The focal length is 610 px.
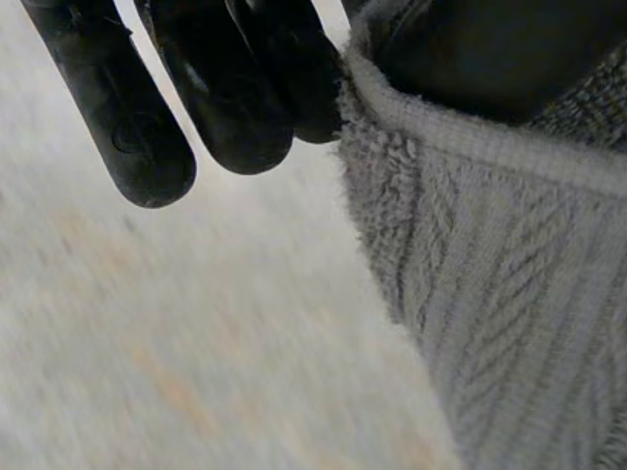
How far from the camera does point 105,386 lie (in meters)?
0.540

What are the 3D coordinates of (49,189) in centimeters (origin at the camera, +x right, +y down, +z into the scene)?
(-26.8, -4.7, 61.8)

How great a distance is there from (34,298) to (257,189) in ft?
0.761

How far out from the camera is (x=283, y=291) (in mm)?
549

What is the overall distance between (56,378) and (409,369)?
0.311 meters

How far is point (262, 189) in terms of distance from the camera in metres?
0.590

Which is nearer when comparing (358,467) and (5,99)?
(358,467)

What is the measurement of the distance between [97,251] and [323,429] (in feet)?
0.895

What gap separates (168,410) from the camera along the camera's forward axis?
524 millimetres

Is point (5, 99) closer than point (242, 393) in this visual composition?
No

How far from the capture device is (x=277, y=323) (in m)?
0.539

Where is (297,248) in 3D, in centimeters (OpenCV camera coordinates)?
(-1.5, 1.2, 56.2)

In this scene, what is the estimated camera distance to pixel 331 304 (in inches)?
21.21

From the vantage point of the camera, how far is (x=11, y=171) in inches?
24.83

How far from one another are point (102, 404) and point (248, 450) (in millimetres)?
137

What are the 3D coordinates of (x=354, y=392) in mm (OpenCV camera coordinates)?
(34, 130, 508)

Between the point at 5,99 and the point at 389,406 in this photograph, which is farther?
the point at 5,99

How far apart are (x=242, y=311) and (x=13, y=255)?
238 mm

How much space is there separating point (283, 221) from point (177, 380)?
16.9cm

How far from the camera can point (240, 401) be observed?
51.5 cm

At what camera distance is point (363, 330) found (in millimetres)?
527
